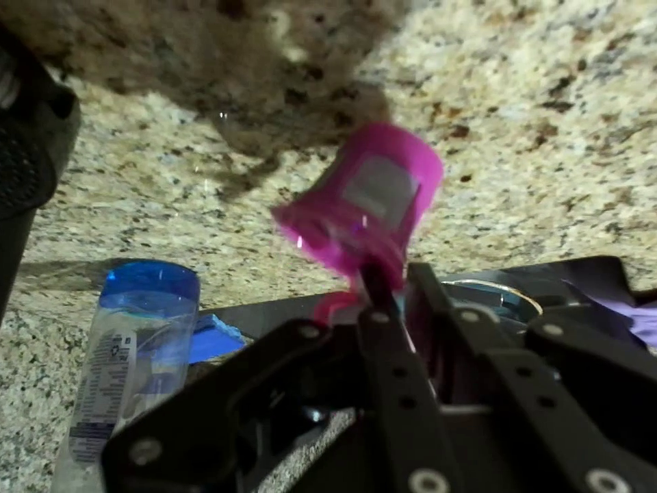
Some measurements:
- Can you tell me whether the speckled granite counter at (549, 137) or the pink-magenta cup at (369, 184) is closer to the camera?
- the pink-magenta cup
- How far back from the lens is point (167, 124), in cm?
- Roughly 20.1 centimetres from the viewpoint.
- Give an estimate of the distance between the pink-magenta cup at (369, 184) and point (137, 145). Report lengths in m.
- ~0.112 metres
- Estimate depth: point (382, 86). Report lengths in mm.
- Around 174 millimetres.
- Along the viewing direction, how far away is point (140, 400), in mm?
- I'd estimate 305 millimetres.
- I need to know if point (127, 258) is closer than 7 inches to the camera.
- No.
